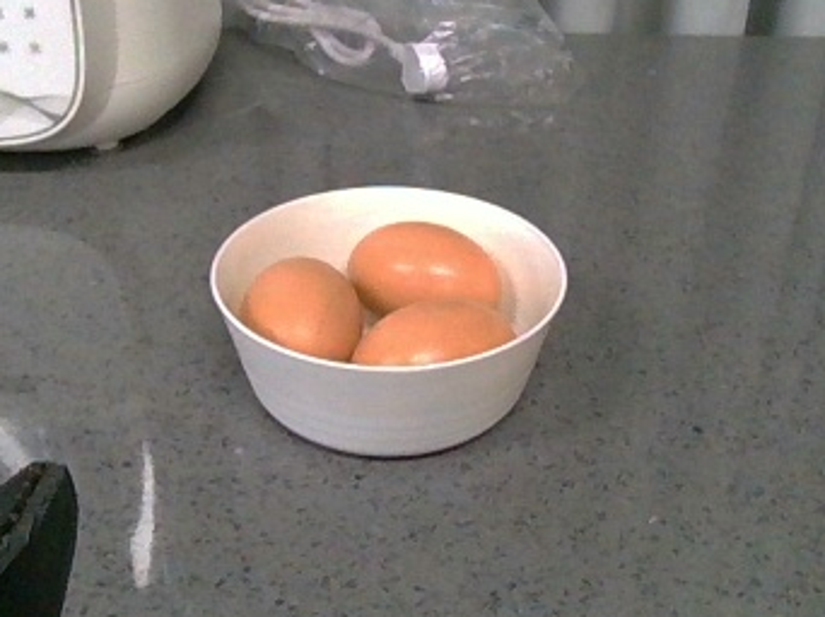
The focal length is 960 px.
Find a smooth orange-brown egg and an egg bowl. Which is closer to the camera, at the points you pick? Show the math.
Smooth orange-brown egg: pixel (406, 263), depth ≈ 33.9 cm
Egg bowl: pixel (384, 413), depth ≈ 28.4 cm
Comparison: 28.4 < 33.9
Closer: egg bowl
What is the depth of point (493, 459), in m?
0.30
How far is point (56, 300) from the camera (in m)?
0.39
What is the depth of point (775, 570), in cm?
26.6
